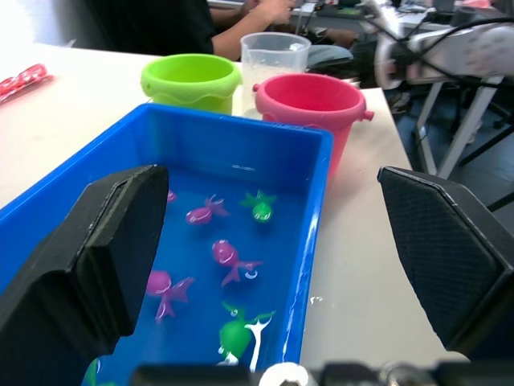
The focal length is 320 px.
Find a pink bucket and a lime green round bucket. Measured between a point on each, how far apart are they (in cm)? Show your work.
Pink bucket: at (322, 102), depth ≈ 36.1 cm
Lime green round bucket: at (195, 84), depth ≈ 32.8 cm
Offset in the image plane ≈ 14.0 cm
Depth offset = 36.1 − 32.8 = 3.3 cm
Total distance = √(offset in the image plane² + depth offset²) = √(14.0² + 3.3²) = 14.4 cm
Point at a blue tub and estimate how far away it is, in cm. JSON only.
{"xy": [201, 158], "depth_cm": 32.7}
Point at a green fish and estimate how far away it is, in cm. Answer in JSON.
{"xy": [261, 203], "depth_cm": 29.2}
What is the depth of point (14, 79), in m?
0.510
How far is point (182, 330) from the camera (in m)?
0.198
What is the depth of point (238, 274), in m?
0.232
